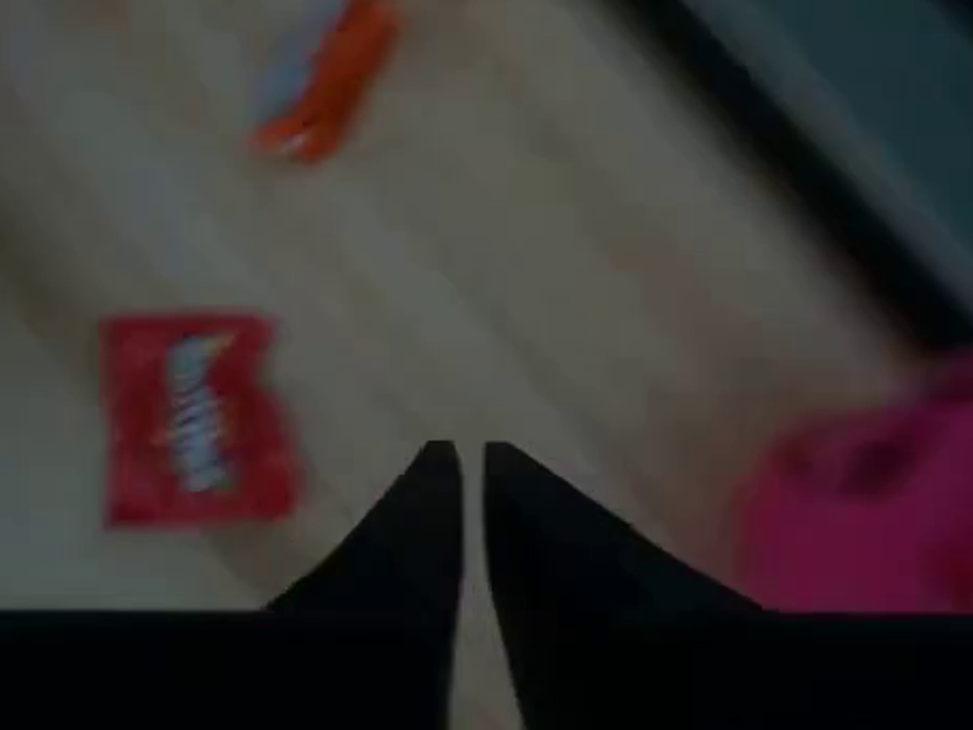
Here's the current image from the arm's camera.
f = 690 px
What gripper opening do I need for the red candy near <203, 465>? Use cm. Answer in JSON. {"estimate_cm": 6.6}
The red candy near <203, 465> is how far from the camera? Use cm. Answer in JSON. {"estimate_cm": 27.0}
